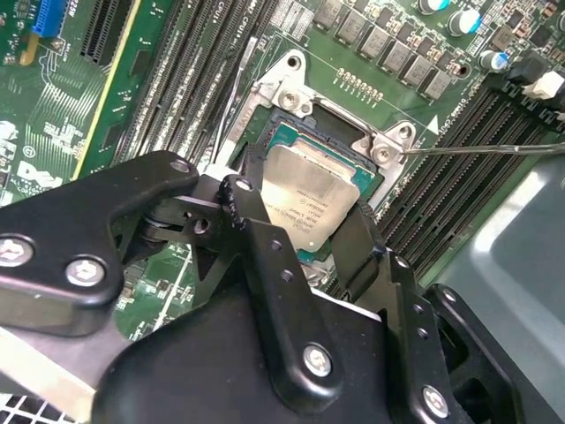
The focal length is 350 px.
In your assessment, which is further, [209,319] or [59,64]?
[59,64]

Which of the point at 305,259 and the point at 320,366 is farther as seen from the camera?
the point at 305,259

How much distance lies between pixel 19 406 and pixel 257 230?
232mm

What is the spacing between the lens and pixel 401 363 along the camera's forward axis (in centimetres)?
7.5

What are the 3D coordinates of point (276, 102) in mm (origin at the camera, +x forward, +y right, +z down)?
(141, -2, -43)

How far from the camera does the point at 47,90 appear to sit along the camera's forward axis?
0.141m

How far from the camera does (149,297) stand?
18.7cm

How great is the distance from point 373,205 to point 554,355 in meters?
0.086

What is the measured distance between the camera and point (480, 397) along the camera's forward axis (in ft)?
0.302

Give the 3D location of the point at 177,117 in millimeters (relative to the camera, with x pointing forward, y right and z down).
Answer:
(145, -43, -38)

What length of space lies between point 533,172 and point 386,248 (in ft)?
0.298

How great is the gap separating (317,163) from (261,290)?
0.078 m

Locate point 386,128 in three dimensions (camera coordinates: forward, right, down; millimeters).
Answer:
(151, 45, -35)

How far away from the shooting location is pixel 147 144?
0.149 m

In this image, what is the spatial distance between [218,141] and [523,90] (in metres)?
0.125

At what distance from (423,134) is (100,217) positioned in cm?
13.2

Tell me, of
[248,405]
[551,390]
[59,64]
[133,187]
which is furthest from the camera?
[59,64]

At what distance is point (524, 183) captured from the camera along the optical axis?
164 millimetres

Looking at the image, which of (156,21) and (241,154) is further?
(241,154)

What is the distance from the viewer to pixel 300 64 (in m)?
0.140

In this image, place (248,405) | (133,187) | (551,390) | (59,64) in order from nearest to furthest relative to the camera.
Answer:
(248,405) < (133,187) < (551,390) < (59,64)

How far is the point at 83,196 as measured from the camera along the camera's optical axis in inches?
3.06

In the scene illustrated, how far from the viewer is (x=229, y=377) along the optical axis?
61 millimetres
